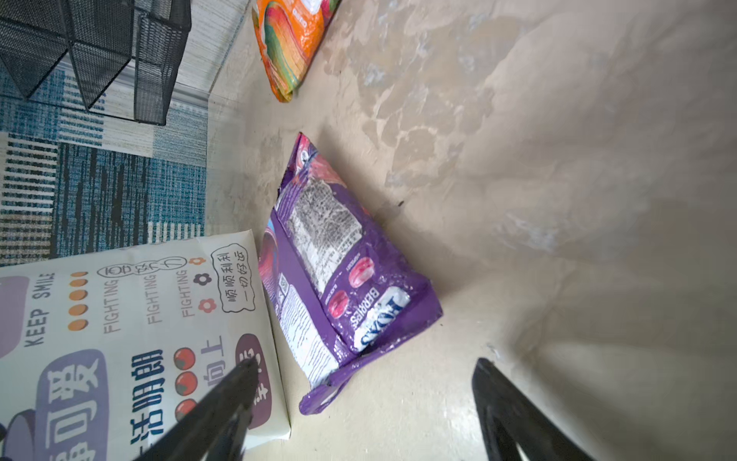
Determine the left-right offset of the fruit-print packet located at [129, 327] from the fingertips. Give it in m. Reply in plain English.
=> The lateral move that lines the hand up with the fruit-print packet located at [129, 327] is 0.166 meters left.
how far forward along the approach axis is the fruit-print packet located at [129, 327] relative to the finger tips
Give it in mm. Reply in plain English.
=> Along where the gripper points, the separation between its tips and the fruit-print packet located at [129, 327] is 75 millimeters.
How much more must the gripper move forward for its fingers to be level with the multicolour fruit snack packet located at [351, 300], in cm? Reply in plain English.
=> To be level with the multicolour fruit snack packet located at [351, 300], the gripper must still advance 4.5 centimeters.
